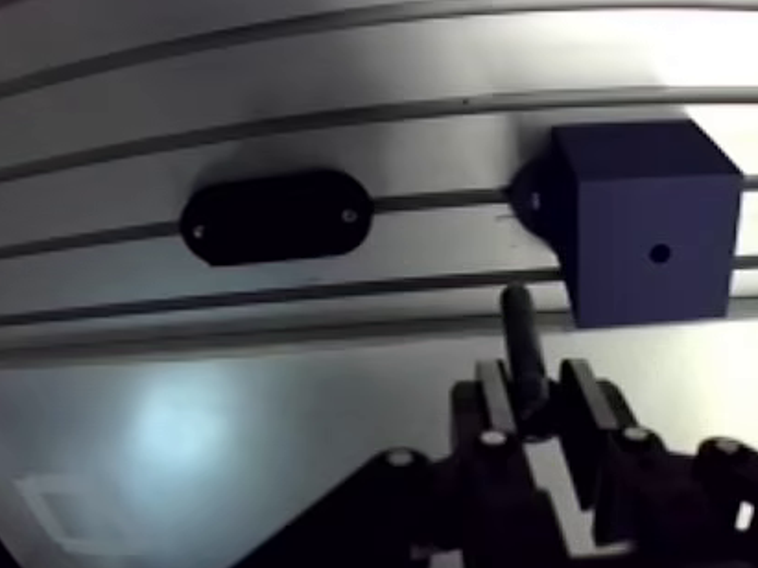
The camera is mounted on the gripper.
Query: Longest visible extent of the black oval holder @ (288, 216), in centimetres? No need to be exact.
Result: approx. 10 centimetres
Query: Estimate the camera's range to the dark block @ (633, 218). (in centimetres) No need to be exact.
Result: approx. 29 centimetres
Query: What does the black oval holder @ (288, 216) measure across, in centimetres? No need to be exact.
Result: approx. 4 centimetres
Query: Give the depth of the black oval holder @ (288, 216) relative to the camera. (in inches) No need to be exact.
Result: approx. 14 inches
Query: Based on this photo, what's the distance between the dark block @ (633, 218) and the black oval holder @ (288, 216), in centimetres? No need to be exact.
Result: approx. 17 centimetres
